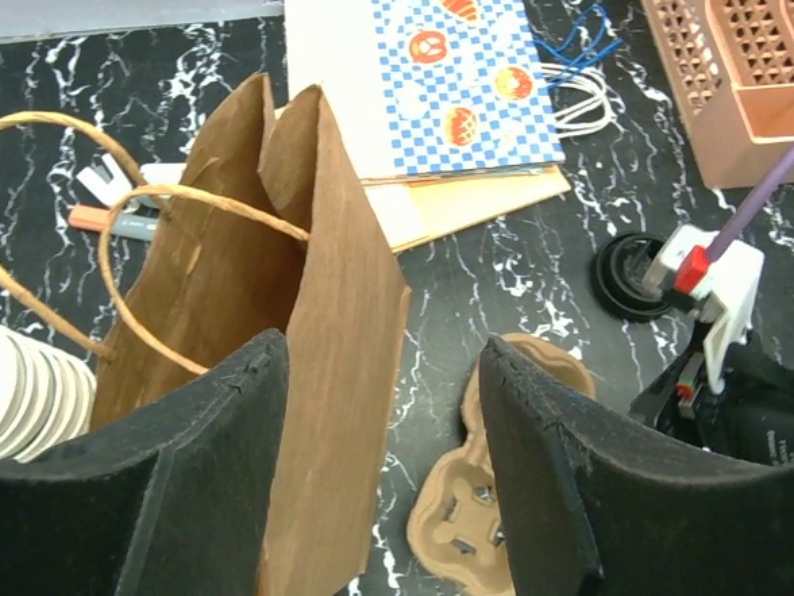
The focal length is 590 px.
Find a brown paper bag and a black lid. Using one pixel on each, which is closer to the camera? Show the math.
Brown paper bag: pixel (247, 272), depth ~ 39.0 cm
Black lid: pixel (621, 261), depth ~ 56.3 cm
Comparison: 39.0 < 56.3
Answer: brown paper bag
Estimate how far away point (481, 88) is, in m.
0.632
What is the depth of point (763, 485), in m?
0.041
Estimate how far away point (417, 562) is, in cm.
49.3
